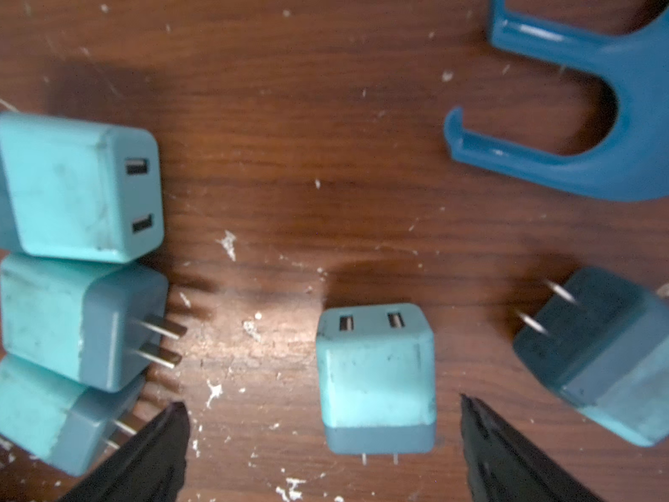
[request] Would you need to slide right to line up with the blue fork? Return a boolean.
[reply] true
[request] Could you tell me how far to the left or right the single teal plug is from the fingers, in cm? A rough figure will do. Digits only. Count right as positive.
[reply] 2
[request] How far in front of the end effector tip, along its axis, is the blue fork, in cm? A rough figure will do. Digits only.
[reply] 3
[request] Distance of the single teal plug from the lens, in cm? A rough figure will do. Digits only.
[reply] 9
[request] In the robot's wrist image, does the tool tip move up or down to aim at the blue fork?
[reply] up
